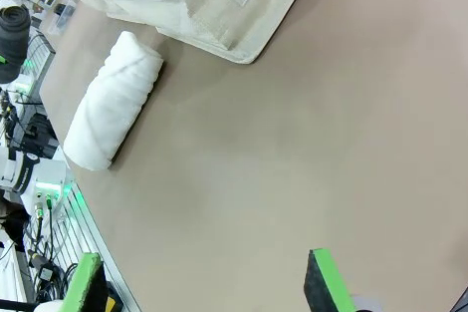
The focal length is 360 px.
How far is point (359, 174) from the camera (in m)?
0.284
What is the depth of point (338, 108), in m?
0.315
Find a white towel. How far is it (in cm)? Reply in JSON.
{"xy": [112, 102], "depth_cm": 51.4}
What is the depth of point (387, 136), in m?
0.275
